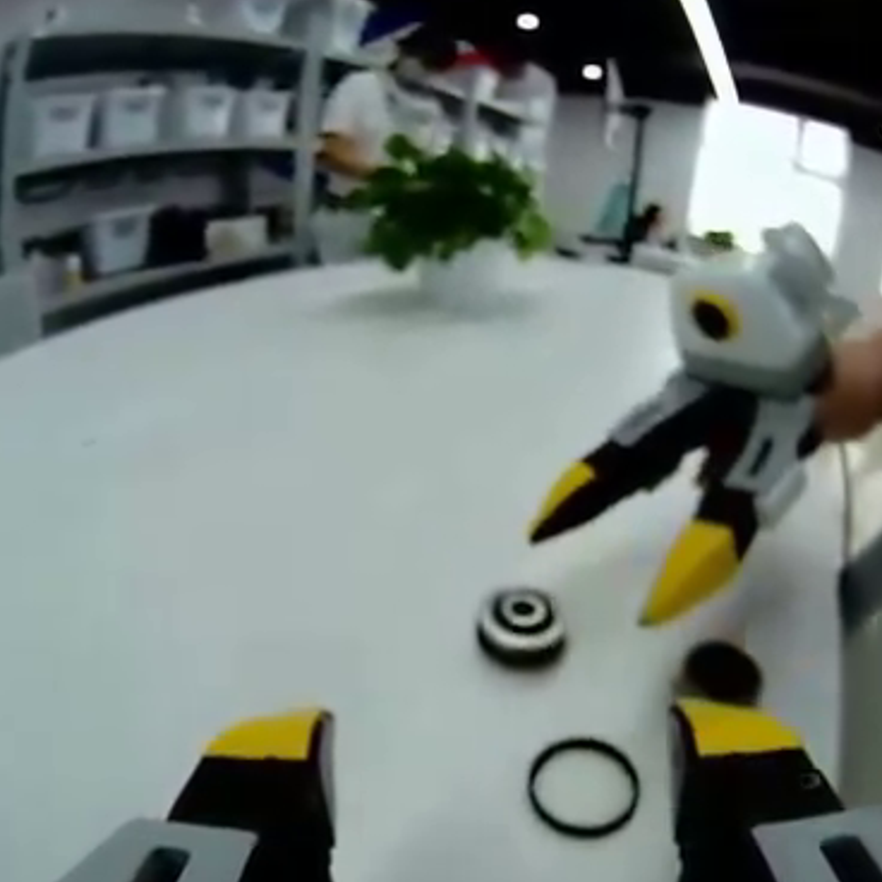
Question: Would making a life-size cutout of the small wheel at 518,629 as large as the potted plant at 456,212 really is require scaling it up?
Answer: Yes

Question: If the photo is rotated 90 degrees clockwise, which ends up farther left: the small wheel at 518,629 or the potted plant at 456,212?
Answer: The small wheel

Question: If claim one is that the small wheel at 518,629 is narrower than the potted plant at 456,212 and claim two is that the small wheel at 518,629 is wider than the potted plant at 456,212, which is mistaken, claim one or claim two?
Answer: Claim two

